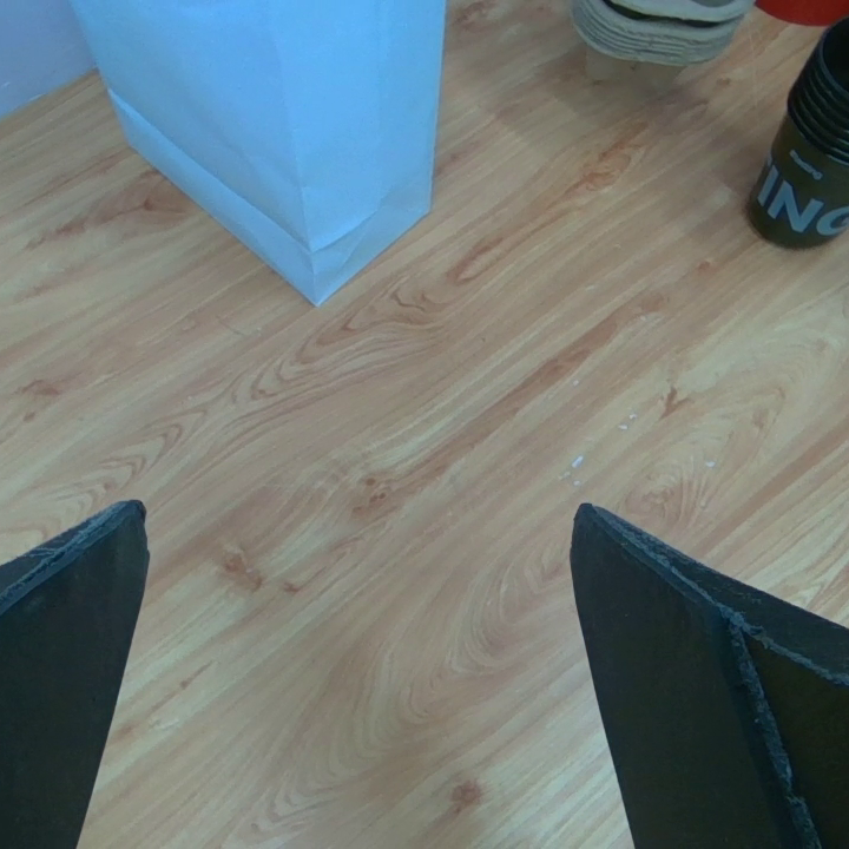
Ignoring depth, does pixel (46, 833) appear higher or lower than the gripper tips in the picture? Lower
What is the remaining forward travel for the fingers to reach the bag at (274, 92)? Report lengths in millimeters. Approx. 273 mm
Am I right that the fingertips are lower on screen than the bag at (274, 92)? Yes
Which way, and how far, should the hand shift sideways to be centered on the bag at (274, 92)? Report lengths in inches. 1.7 in to the left
